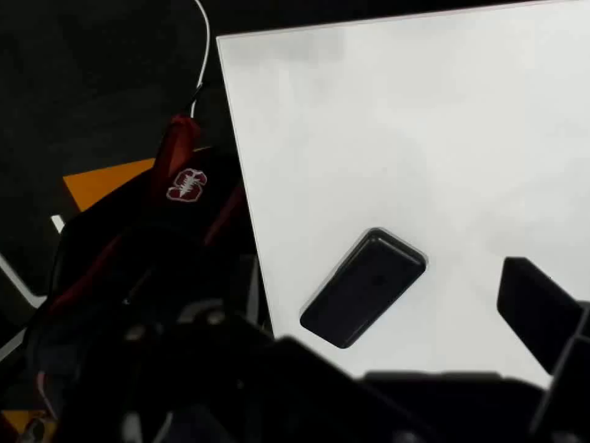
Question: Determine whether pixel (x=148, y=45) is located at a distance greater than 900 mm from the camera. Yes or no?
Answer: Yes.

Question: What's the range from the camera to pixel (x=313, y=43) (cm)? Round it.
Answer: 47 cm.

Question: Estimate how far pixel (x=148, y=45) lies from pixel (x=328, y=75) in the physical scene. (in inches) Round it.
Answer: 37 in.

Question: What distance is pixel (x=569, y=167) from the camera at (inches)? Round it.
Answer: 19 in.

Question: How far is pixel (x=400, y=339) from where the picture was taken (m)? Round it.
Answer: 0.64 m.

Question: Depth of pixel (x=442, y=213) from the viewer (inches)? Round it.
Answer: 21 in.

